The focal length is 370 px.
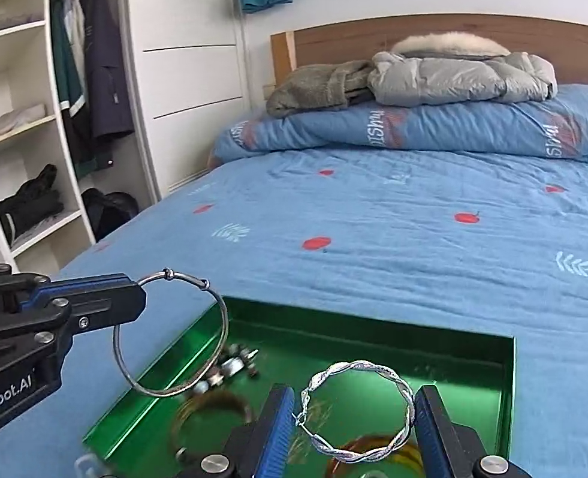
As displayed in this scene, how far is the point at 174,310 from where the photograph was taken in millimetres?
450

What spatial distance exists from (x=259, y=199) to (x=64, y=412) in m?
0.60

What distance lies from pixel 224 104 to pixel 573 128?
60.04 inches

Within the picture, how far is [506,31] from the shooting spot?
1.15 meters

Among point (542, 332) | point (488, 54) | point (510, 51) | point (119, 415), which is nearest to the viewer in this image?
point (119, 415)

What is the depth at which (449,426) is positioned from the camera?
0.264 ft

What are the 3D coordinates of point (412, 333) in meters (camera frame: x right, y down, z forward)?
(0.101, 0.080, 0.298)

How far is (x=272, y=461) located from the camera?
80mm

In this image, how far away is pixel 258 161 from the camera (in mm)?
1221

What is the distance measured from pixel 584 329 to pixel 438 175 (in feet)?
1.88

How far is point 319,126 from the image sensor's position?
120.1cm

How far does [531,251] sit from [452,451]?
1.549 ft

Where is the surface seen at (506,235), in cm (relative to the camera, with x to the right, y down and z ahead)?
(31.7, -1.4, 49.4)

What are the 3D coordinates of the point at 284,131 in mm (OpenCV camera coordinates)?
(-42, -376, 1262)

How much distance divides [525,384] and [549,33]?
1.50m

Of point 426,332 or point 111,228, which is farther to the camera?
point 111,228

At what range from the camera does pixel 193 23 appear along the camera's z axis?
58.41 inches

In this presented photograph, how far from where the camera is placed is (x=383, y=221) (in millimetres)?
599

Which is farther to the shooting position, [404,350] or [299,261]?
[299,261]

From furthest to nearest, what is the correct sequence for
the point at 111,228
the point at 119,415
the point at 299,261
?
the point at 111,228, the point at 299,261, the point at 119,415

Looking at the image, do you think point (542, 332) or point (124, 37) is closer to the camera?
point (542, 332)

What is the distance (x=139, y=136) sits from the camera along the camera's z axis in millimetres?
1389

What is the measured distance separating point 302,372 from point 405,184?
0.56 m
